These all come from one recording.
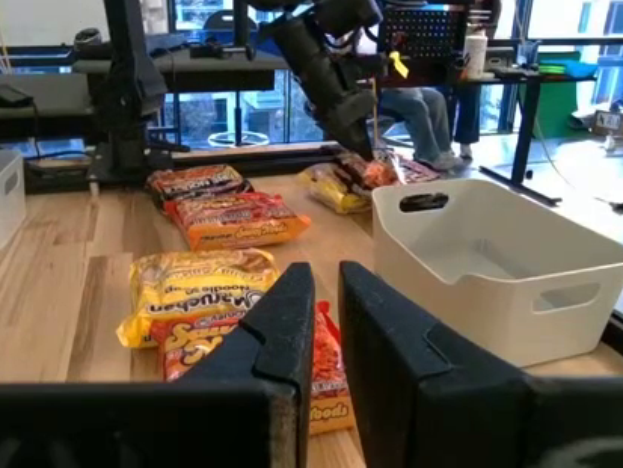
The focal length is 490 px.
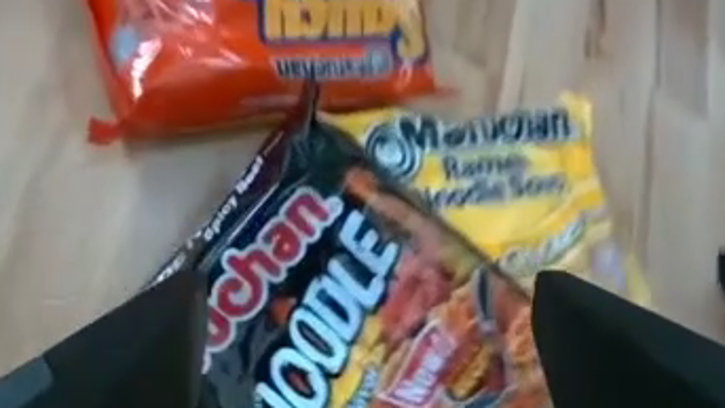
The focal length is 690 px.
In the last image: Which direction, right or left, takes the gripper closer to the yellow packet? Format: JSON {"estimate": "right"}
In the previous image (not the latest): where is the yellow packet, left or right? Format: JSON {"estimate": "left"}
